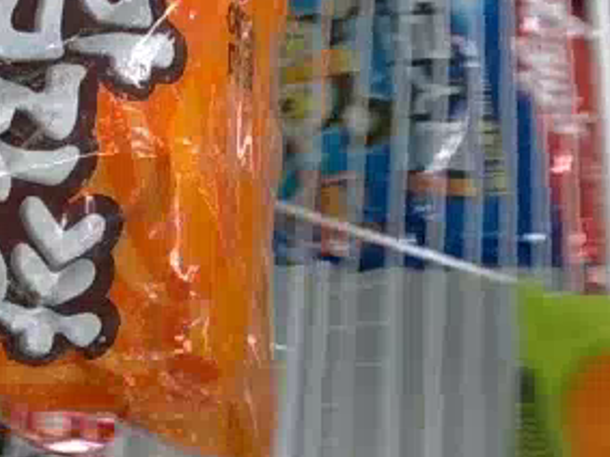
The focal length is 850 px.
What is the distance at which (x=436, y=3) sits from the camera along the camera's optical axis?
47.8 cm

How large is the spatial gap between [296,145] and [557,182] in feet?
0.477

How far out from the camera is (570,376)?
1.201 feet

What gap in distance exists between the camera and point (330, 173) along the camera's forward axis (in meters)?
0.495

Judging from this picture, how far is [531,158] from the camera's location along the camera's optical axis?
0.465 m

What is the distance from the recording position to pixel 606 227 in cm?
46.9

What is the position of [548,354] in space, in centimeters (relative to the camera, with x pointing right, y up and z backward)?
(9.8, -5.0, -37.4)

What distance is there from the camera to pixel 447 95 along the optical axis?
1.547 ft

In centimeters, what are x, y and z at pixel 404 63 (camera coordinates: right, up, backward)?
(5.5, 9.3, -48.1)

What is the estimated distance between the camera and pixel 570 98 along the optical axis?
0.479m

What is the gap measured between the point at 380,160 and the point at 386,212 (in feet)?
0.097

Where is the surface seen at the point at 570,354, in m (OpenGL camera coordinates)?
(0.105, -0.049, -0.369)

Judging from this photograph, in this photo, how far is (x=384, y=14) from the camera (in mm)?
487

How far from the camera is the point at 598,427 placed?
0.354 meters
